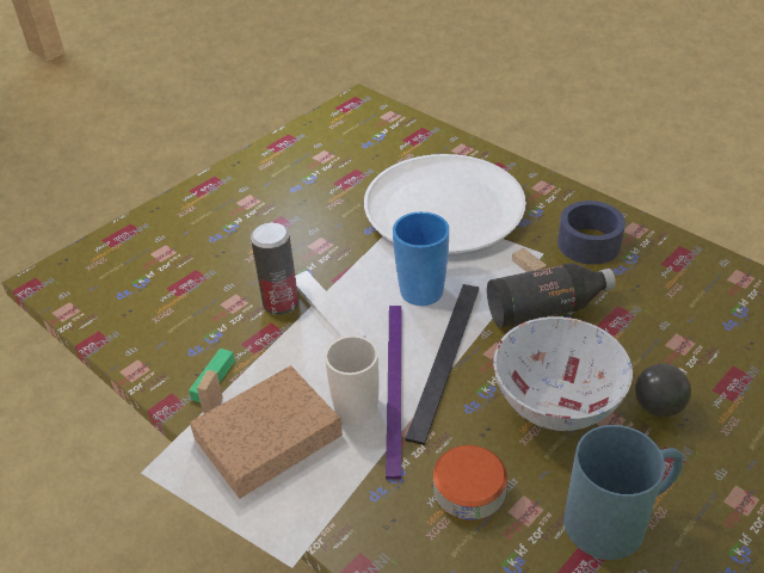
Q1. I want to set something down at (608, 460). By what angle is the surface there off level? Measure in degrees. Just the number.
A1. 90

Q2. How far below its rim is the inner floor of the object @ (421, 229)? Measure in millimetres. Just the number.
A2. 111

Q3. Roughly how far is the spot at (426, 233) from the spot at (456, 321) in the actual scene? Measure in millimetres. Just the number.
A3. 135

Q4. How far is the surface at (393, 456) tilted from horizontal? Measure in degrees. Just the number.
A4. 0

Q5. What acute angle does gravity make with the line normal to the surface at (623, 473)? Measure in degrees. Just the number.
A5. 90

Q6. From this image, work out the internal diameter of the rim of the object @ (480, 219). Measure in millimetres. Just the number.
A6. 251

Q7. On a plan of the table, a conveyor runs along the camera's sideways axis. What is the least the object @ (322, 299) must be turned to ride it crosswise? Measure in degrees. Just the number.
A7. 32

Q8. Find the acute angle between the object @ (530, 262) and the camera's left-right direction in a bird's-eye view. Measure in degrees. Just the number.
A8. 55

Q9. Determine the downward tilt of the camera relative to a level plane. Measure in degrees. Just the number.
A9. 42

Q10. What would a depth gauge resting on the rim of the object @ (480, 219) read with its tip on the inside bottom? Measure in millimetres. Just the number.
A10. 20

